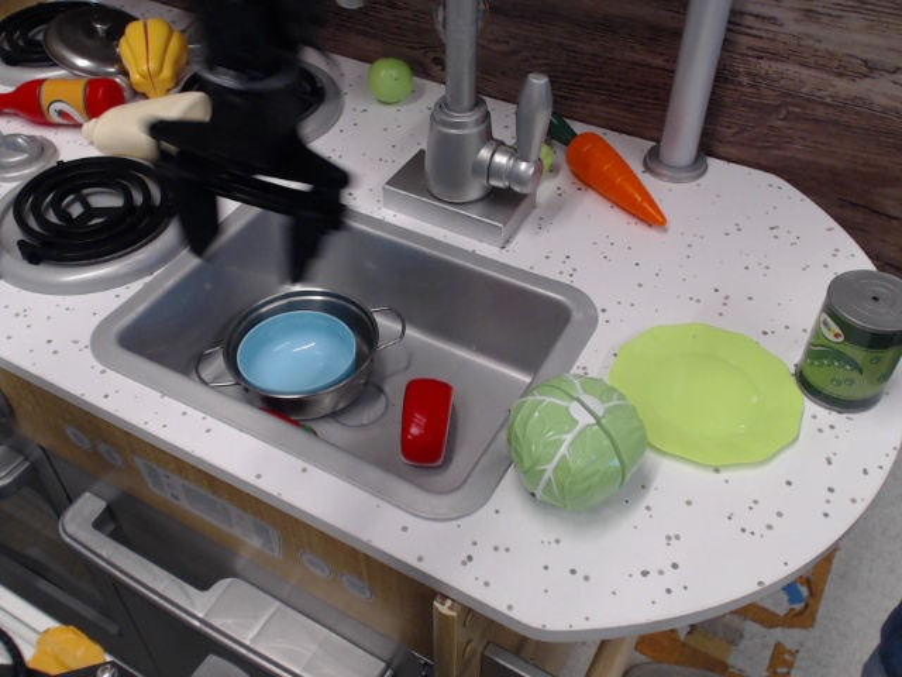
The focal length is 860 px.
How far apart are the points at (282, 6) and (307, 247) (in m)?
0.12
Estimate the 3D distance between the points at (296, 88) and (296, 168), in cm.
3.8
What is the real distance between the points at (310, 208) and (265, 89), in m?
0.06
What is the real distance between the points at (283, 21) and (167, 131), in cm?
9.6
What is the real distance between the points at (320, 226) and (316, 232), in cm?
0.4
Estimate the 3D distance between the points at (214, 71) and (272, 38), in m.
0.03
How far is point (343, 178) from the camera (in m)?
0.41
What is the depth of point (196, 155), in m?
0.42
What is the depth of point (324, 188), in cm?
41.7
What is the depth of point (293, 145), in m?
0.42
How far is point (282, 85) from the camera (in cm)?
37.4
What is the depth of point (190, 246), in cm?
44.5
